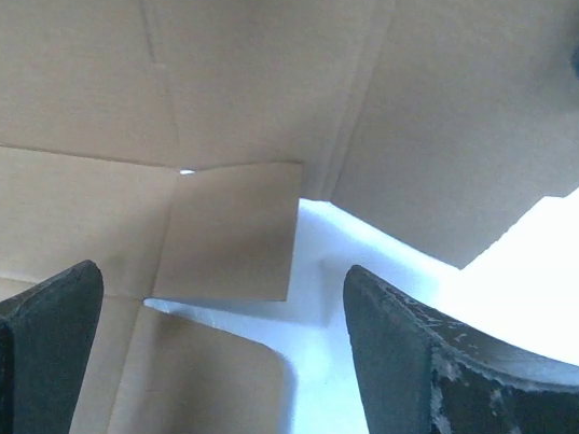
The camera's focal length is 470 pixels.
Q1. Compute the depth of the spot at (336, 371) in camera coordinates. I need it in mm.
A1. 170 millimeters

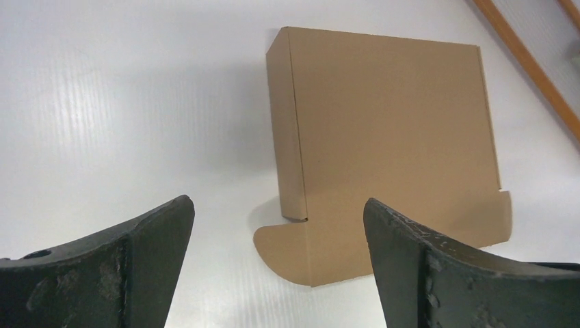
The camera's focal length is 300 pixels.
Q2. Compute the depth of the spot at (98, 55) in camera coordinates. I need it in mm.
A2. 273 millimeters

